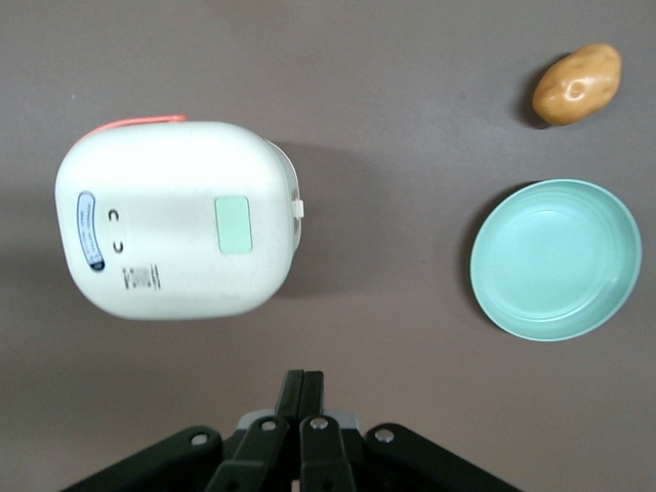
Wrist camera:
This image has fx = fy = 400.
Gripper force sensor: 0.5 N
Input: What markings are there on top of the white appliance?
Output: It has a blue and white label, two small dark curved marks, some dark print and a pale green rectangle.
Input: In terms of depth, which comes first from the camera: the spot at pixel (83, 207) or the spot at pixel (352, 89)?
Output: spot at pixel (83, 207)
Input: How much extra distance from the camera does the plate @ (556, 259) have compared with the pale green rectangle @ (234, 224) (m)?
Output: 0.174
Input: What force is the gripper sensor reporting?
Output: 0.5 N
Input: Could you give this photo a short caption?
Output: Gripper above a tabletop kitchen scene
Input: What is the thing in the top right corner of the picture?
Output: A potato, possibly a fake one
